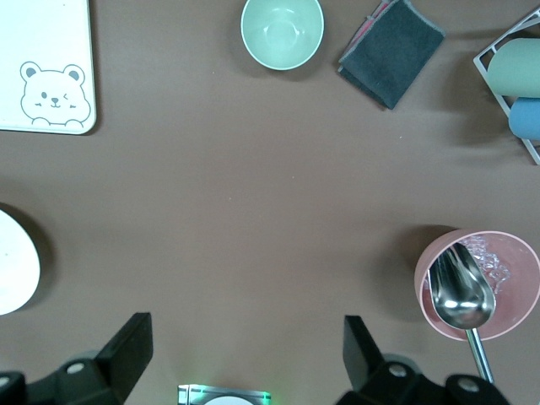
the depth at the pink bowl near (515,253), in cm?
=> about 54.7 centimetres
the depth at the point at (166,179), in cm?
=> about 57.5 centimetres
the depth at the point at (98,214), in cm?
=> about 59.2 centimetres
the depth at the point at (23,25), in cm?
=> about 51.6 centimetres
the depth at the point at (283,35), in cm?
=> about 50.5 centimetres
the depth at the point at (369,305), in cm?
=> about 63.2 centimetres
